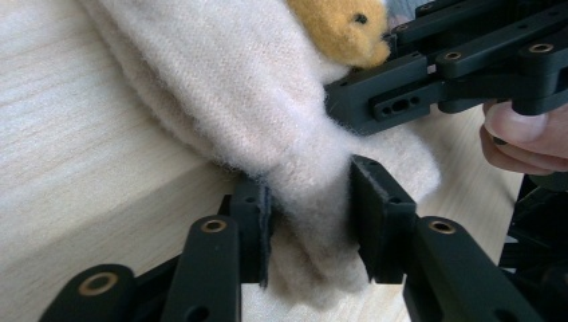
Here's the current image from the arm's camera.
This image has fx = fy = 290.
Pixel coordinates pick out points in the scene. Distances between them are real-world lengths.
dist point 55,86 to point 200,97 ... 42 millimeters
depth reading for point 200,97 ... 89 millimeters
camera range to point 55,86 ... 84 millimeters
more distant of point 414,175 / point 99,213 ... point 414,175
point 130,189 camera distance ... 89 millimeters
Euclidean point 99,213–point 394,235 ... 81 millimeters
more remote of point 320,20 and point 394,235 ... point 320,20
